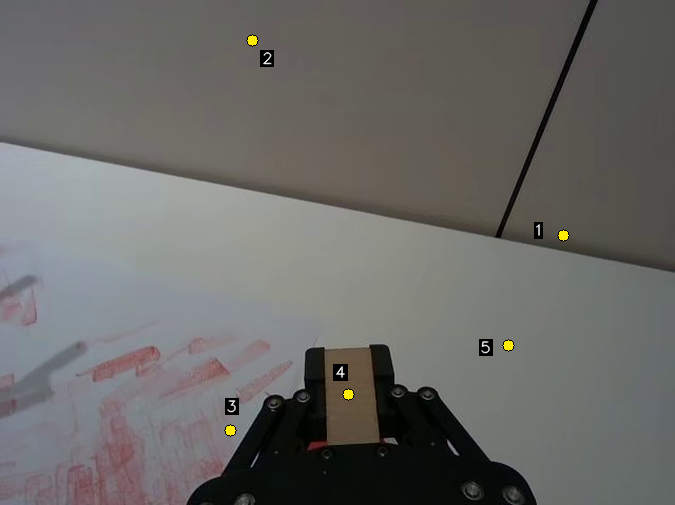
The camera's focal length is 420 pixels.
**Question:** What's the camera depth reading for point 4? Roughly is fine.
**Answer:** 6 inches

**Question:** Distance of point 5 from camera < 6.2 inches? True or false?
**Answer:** false

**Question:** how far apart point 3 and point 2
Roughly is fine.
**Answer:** 11 inches

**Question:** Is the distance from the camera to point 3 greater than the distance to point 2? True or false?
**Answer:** false

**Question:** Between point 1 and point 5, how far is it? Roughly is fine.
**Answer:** 5 inches

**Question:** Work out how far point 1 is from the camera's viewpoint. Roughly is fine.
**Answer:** 14 inches

